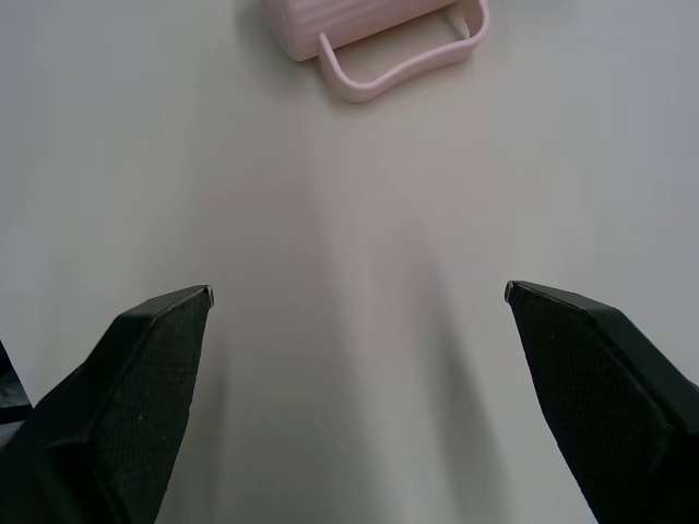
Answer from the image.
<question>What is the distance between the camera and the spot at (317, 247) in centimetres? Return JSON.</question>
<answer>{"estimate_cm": 15.2}</answer>
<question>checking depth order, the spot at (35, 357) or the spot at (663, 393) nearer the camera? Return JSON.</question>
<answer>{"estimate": "spot at (663, 393)"}</answer>
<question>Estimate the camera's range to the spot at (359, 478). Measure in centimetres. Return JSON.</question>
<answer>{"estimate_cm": 12.3}</answer>
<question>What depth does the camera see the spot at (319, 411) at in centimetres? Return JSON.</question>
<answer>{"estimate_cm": 13.0}</answer>
